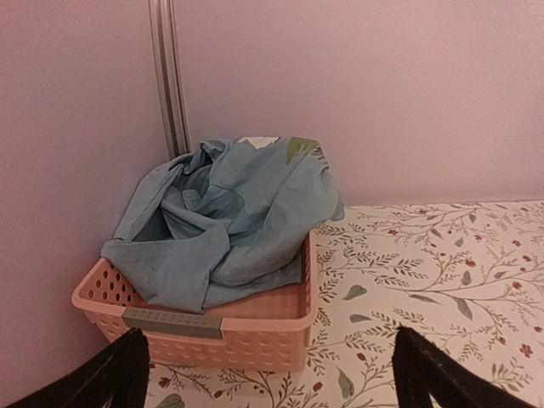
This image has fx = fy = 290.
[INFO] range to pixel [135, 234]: 299 millimetres
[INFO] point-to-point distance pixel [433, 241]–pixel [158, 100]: 476 millimetres
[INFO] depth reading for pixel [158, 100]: 426 millimetres
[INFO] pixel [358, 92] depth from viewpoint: 425 millimetres
